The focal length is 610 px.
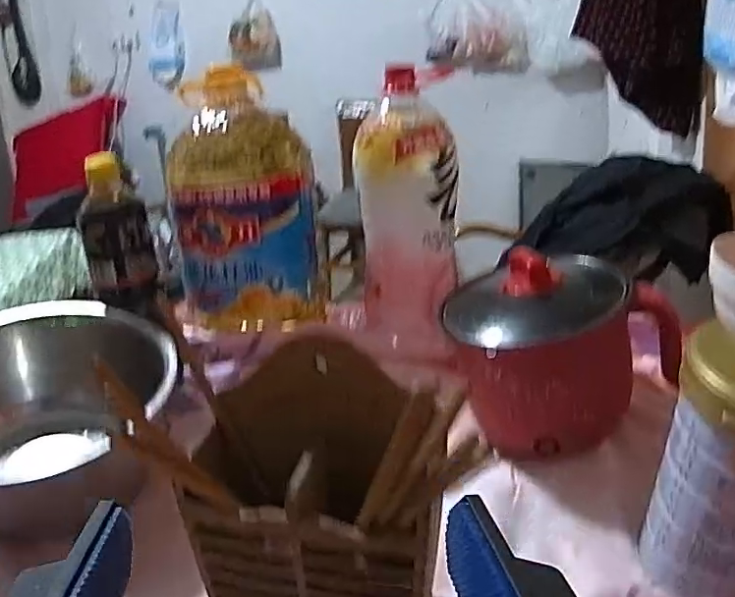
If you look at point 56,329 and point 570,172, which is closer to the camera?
point 56,329

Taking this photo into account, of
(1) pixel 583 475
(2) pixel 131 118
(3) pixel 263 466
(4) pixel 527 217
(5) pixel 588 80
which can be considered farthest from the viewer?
(2) pixel 131 118

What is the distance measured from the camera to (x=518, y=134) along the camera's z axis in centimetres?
247.1

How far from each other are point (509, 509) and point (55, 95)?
3.138 metres

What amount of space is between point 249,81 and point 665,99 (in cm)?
94.5

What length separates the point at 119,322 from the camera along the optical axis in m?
0.565

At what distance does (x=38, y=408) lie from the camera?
560 mm

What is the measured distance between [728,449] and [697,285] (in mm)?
832

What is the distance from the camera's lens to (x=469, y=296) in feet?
1.749

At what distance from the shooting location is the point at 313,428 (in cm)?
34.4

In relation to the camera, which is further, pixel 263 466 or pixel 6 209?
pixel 6 209

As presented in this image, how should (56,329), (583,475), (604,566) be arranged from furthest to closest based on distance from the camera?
(56,329)
(583,475)
(604,566)

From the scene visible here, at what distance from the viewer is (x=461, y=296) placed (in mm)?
541

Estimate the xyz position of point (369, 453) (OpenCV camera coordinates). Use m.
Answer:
(0.002, 0.088, 0.339)

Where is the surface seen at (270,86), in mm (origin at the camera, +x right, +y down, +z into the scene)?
(-412, -959, 2586)

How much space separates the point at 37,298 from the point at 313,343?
1.767 metres

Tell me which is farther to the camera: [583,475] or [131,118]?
[131,118]

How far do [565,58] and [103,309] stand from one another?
7.108ft

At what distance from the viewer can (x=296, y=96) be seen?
258.6 cm

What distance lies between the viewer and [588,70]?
2.272 metres

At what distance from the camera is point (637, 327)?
2.193 ft

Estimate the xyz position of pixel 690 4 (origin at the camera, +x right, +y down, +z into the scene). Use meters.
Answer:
(0.666, -0.602, 0.996)

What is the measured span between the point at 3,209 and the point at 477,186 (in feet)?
7.898
